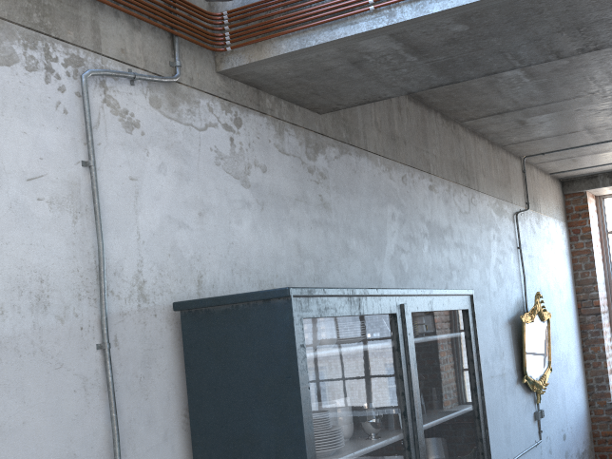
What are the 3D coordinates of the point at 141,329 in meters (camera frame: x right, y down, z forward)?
(-0.66, 0.40, 3.42)

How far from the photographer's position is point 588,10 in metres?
3.80

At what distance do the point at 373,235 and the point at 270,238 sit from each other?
1.34 m

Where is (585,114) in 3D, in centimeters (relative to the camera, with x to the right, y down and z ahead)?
(261, -107, 780)

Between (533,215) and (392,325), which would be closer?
(392,325)

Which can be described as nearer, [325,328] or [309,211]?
[325,328]

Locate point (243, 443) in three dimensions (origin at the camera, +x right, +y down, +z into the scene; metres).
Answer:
(-0.25, 0.86, 3.36)

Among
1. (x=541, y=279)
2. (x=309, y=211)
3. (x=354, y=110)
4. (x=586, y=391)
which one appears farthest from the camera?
(x=586, y=391)

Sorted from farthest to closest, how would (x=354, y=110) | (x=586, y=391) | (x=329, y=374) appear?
(x=586, y=391), (x=354, y=110), (x=329, y=374)

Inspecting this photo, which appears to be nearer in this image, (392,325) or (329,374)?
(329,374)

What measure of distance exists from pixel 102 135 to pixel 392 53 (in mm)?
1514

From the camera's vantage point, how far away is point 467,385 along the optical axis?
511 cm

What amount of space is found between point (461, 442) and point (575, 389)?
20.4 feet

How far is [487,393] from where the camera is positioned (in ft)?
23.9

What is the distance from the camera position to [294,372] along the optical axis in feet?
10.7

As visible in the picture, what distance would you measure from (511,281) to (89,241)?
6032 millimetres

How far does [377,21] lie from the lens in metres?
3.79

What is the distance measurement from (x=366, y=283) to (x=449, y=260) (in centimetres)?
168

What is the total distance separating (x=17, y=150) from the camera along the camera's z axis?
3.01 meters

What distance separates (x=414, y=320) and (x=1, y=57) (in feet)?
8.09

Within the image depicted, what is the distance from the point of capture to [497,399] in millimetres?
7522

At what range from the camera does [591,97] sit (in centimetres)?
720

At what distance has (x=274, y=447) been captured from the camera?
330cm
